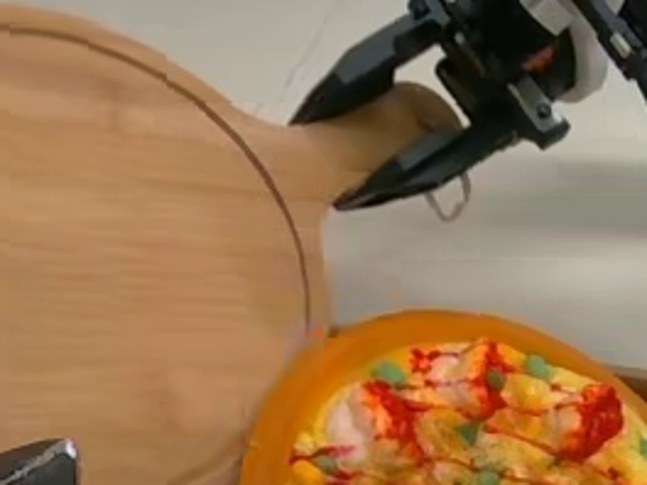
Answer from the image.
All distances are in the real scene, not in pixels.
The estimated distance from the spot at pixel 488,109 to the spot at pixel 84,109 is 151mm.
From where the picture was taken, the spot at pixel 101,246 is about 329mm away.
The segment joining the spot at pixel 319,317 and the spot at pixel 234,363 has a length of 40mm.
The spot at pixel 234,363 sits 336mm from the camera.
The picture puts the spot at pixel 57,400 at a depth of 293mm.
